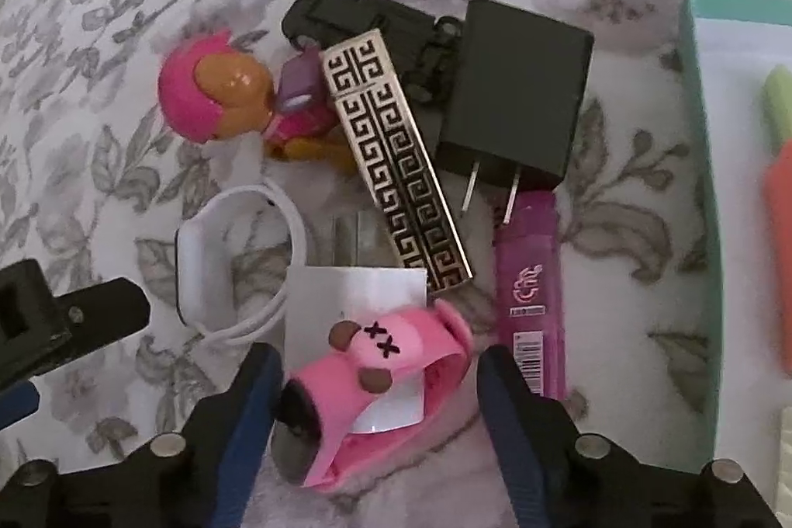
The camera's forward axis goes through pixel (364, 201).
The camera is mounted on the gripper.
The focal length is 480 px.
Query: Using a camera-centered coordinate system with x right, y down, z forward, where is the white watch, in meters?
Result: (-0.056, 0.013, 0.168)
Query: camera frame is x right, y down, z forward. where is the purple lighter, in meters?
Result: (0.043, 0.020, 0.126)
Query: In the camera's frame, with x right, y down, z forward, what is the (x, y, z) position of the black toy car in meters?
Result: (-0.006, -0.077, 0.159)
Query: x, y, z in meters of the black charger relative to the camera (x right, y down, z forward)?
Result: (0.039, -0.036, 0.126)
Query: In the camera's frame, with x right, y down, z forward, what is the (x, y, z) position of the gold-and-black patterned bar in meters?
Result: (0.006, -0.018, 0.133)
